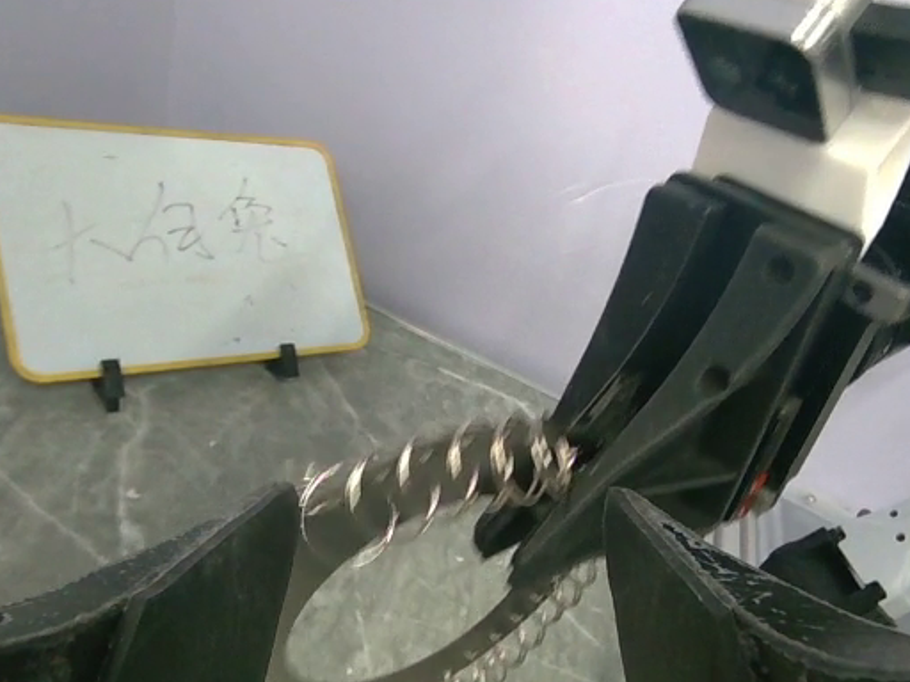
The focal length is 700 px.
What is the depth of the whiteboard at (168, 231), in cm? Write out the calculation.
Real span ~ 21.0 cm
Endpoints: (158, 130), (182, 365)
Span in pixels = sqrt((182 - 158)**2 + (365 - 130)**2) = 236 px
Distance from the camera = focal length * real span / span in pixels = 700 * 21.0 / 236 = 62.3 cm
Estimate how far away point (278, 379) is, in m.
0.641
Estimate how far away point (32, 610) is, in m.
0.082
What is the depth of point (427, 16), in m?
0.638
